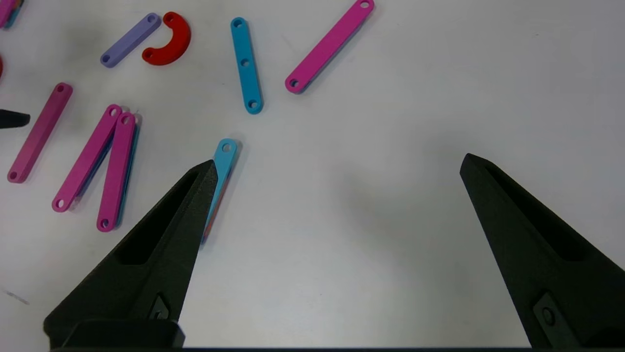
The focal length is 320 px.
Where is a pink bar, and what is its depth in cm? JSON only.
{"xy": [61, 93], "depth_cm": 37.2}
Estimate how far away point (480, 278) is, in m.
0.270
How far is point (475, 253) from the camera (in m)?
0.275
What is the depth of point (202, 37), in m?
0.367
